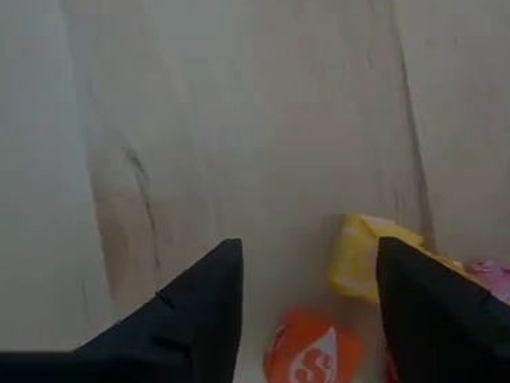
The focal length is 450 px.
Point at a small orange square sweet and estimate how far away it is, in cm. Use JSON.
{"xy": [313, 355], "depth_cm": 11.1}
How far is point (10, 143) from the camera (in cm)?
12.1
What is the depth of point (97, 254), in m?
0.121
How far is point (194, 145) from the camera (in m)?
0.122
